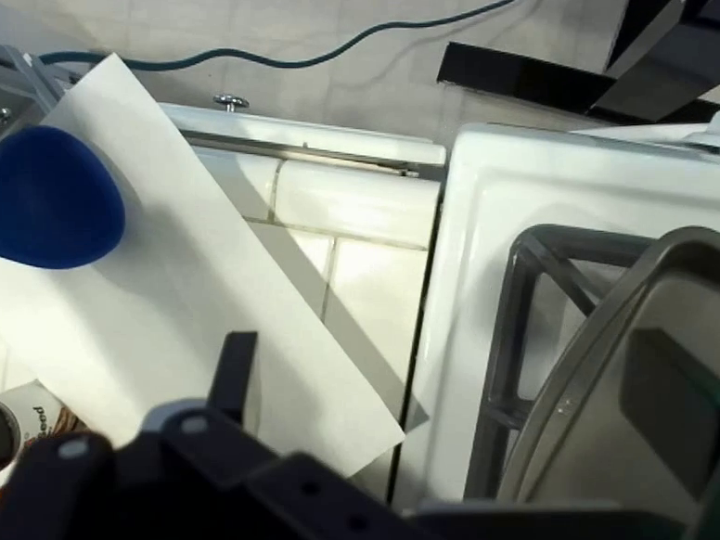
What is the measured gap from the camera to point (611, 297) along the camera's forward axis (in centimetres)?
34.9

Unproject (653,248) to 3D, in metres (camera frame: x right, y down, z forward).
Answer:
(0.144, -0.011, 0.346)

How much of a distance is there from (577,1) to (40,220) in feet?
3.97

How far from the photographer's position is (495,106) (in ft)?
4.44

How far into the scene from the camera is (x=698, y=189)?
407 millimetres

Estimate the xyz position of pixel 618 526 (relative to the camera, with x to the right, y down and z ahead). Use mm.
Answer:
(35, 35, 95)

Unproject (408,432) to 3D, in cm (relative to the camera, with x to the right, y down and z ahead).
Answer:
(3.1, 10.6, 44.5)

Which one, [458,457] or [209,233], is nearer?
[209,233]

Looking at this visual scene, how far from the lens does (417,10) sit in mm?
1366

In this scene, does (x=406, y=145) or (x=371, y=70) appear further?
(x=371, y=70)

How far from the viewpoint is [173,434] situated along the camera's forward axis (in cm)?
11.1

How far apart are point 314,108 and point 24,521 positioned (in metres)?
1.38

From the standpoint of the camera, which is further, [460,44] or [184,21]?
[184,21]

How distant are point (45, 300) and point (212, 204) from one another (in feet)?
0.43

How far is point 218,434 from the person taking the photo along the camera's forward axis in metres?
0.11

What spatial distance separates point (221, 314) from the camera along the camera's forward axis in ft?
1.32

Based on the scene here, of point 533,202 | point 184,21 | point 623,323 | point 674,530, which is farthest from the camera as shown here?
point 184,21

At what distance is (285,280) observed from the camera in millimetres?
394

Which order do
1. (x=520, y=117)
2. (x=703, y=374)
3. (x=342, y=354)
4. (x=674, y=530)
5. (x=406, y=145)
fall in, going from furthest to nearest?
(x=520, y=117), (x=406, y=145), (x=342, y=354), (x=703, y=374), (x=674, y=530)

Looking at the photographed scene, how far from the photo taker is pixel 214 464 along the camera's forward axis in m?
0.10

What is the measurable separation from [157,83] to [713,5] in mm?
1138

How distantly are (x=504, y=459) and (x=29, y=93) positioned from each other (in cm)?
37.5

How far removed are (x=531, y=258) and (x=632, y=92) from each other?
0.71 meters
